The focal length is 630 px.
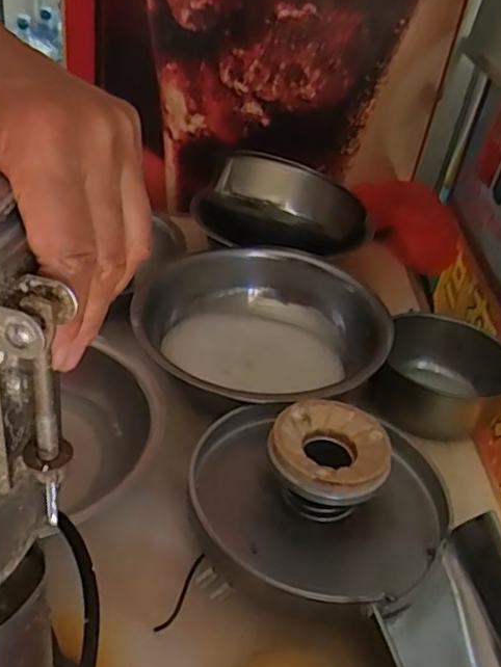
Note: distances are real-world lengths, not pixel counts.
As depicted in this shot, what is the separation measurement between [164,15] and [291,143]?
30.3 centimetres

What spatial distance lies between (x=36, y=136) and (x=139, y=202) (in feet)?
0.191

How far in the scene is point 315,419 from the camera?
1.949ft

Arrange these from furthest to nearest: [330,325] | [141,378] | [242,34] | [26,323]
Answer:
[242,34]
[330,325]
[141,378]
[26,323]

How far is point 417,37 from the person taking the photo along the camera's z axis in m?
1.093

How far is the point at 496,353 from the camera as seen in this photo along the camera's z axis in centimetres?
86.4

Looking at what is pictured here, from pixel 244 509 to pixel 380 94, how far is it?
2.718 ft

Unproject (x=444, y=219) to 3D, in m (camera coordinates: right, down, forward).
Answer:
(0.358, -0.209, 1.205)

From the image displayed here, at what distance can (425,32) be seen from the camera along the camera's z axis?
109.1 cm

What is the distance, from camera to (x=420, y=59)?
1.109 meters

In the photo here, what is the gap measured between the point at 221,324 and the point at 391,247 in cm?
42.4

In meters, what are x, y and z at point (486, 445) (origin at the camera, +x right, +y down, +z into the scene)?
(0.327, 0.156, 0.888)

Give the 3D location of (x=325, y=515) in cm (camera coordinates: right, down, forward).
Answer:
(6.8, 16.7, 57.3)

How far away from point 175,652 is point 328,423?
0.243 metres

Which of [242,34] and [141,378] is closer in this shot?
[141,378]

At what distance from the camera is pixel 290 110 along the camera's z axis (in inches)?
44.71

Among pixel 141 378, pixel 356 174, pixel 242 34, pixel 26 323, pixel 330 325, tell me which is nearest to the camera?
pixel 26 323

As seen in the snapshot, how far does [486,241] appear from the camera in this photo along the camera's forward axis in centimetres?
98.9

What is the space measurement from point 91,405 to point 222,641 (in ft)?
1.037

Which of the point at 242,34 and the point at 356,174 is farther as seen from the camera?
the point at 356,174

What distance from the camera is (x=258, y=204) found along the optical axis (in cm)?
93.8

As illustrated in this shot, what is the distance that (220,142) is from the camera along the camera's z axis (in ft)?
3.870

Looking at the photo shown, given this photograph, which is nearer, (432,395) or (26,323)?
(26,323)
